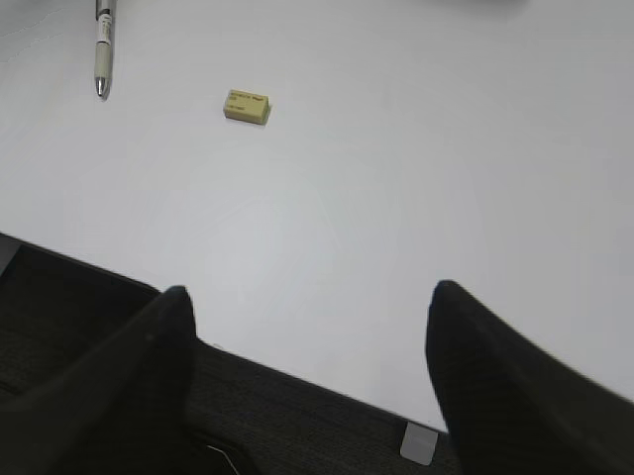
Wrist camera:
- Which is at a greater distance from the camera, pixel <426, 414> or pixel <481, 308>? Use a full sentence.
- Of pixel <426, 414> and pixel <481, 308>, the camera is farther from pixel <426, 414>.
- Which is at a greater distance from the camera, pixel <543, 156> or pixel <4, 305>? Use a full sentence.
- Of pixel <543, 156> and pixel <4, 305>, the camera is farther from pixel <4, 305>.
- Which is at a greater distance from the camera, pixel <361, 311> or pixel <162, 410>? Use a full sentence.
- Of pixel <361, 311> and pixel <162, 410>, the camera is farther from pixel <361, 311>.
